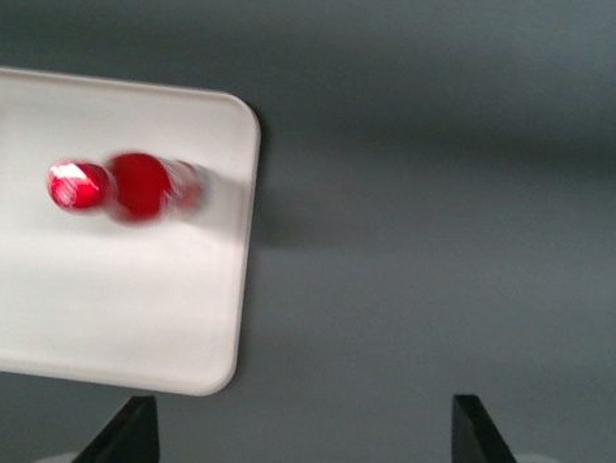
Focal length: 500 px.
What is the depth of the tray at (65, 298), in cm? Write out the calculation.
Real size ~ 27.1 cm
Edge pixels: (53, 376), (89, 78)
Size in the image = sqrt((89 - 53)**2 + (376 - 78)**2) = 300 px
Depth = focal length * real size / size in the image = 500 * 27.1 / 300 = 45.2 cm
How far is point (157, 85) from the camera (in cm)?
43.8
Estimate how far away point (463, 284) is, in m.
0.45
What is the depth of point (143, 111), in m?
0.44
